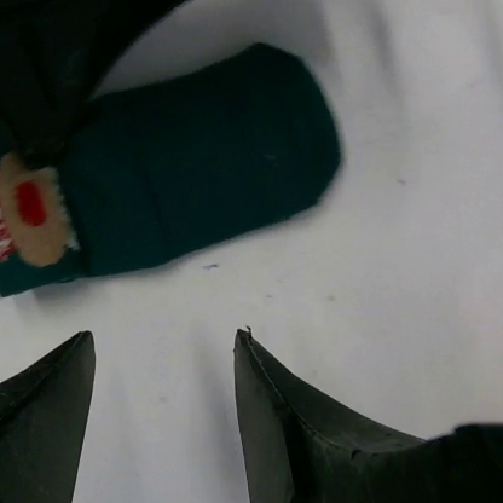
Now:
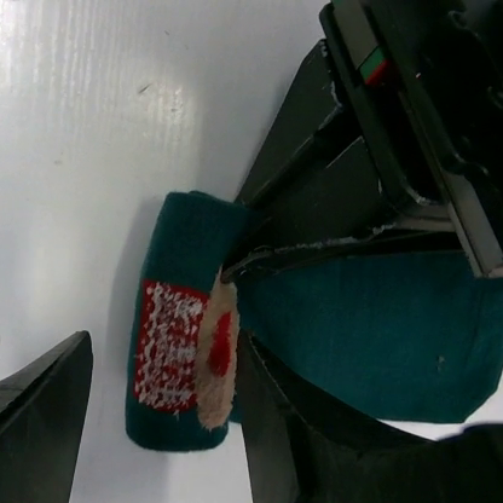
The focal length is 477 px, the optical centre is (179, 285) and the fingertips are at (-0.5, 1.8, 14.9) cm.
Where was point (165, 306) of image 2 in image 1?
out of view
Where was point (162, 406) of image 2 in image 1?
out of view
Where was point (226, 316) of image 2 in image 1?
[27, 184]
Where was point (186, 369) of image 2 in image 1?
[0, 225]
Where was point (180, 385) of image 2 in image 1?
[0, 237]
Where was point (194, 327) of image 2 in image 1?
out of view
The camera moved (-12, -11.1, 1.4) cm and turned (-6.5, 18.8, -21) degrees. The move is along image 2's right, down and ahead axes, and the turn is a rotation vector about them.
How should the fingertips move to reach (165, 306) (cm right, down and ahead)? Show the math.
Match in image 1: out of view, so can't triangulate
Estimated depth ~ 14.9 cm
Right of the camera = (x - centre x) * depth / focal length = (165 - 179) * 14.9 / 477 = -0.4 cm
Down from the camera = (y - centre y) * depth / focal length = (306 - 285) * 14.9 / 477 = 0.7 cm
From the fingertips = (right, down, depth) - fingertips = (-0.4, 0.7, 14.9) - (-0.5, 1.8, 14.9) = (0.1, -1.1, 0.0) cm
Would the fingertips close on that exact spot? maybe
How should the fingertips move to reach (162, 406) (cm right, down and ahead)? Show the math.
Match in image 1: out of view, so can't triangulate
Estimated depth ~ 15.3 cm
Right of the camera = (x - centre x) * depth / focal length = (162 - 179) * 15.3 / 477 = -0.5 cm
Down from the camera = (y - centre y) * depth / focal length = (406 - 285) * 15.3 / 477 = 3.9 cm
From the fingertips = (right, down, depth) - fingertips = (-0.5, 3.9, 15.3) - (-0.5, 1.8, 14.9) = (0.0, 2.1, 0.4) cm
Would the fingertips close on that exact spot? maybe
